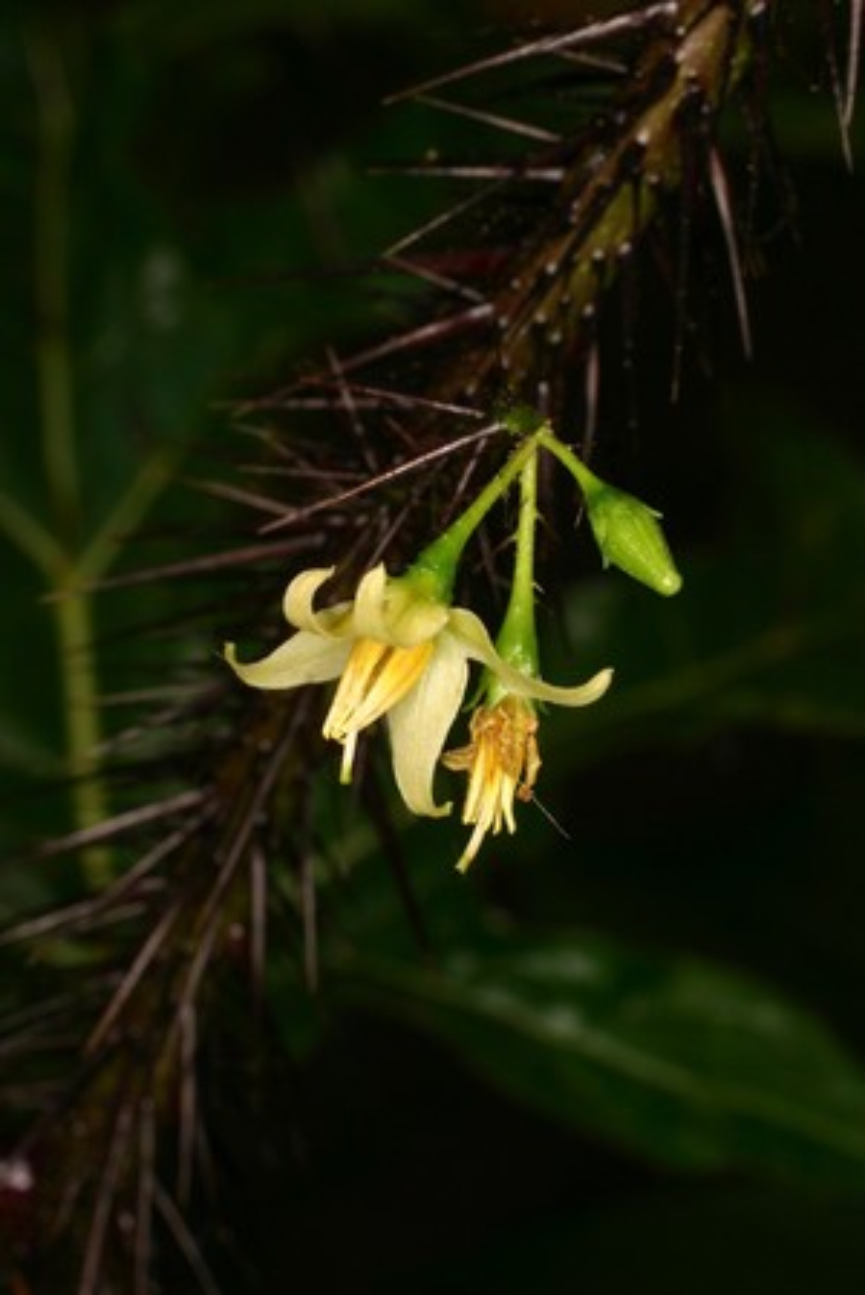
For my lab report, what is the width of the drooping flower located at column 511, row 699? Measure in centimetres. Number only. 0.7
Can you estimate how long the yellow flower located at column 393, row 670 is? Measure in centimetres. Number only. 2.2
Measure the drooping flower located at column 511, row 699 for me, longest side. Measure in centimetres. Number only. 2.4
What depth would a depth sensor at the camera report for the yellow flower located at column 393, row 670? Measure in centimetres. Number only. 19.1
